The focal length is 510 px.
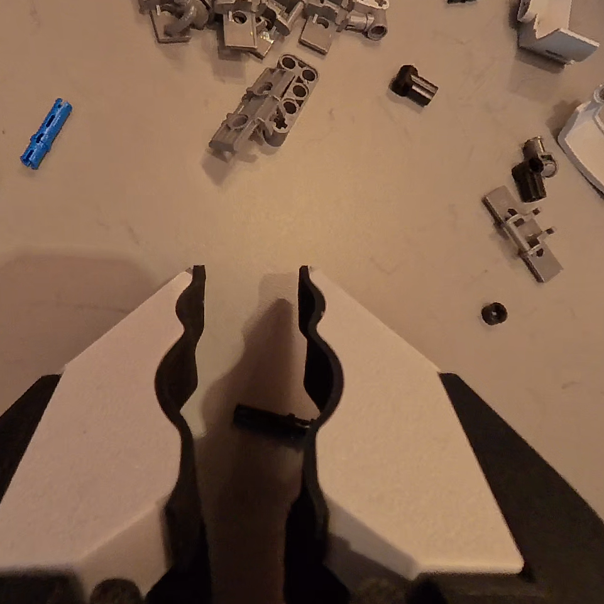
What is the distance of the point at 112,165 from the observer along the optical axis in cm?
15.6

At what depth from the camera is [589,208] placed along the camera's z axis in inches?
8.52

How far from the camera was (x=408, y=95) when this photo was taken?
20.0 cm

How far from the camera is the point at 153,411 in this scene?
0.082 meters

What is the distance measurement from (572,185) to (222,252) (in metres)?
0.147

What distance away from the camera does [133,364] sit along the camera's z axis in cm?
9.2

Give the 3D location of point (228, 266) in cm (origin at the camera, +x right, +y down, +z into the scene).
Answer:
(-2.4, -1.1, 15.9)

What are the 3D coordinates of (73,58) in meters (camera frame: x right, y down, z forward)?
(-0.076, -0.079, 0.162)

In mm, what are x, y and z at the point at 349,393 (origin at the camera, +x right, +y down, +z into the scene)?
(8, 16, 90)

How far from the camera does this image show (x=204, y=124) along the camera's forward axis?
0.171 metres

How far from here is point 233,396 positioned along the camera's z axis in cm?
14.8

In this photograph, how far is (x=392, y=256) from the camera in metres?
0.180

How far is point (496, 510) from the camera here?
72 mm
